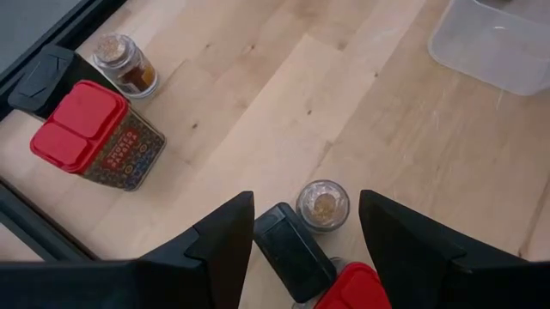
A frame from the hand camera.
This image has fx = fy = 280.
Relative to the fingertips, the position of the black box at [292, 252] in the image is lower.
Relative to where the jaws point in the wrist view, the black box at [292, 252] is 56 millimetres down.
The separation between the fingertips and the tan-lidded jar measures 97 millimetres.
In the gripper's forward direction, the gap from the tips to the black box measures 42 millimetres.
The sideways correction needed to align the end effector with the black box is 1 millimetre to the left.
